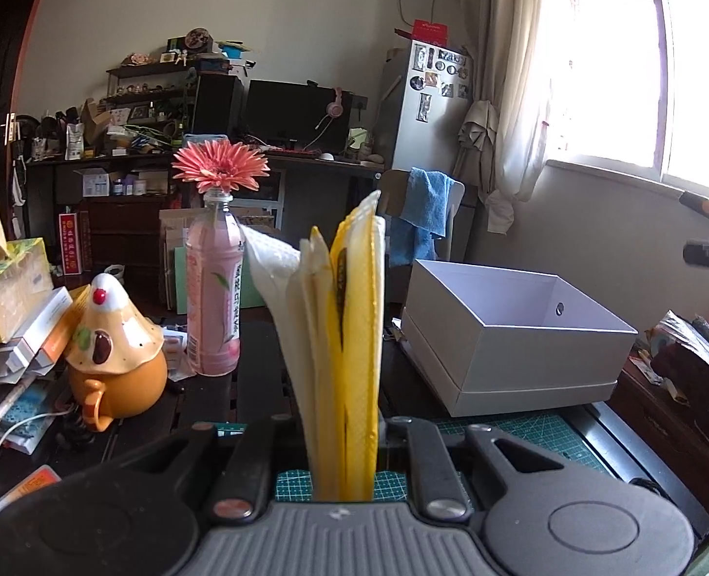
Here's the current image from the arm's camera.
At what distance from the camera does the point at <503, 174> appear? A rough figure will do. 1.4m
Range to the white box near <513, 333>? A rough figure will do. 0.3m
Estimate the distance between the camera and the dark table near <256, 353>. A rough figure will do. 0.5m
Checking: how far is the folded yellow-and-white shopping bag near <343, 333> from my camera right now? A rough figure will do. 0.1m
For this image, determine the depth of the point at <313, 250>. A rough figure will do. 0.1m
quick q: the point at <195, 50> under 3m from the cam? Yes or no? yes
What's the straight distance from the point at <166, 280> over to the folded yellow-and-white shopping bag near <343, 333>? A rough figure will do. 1.6m
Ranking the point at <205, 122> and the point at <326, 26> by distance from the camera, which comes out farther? the point at <326, 26>
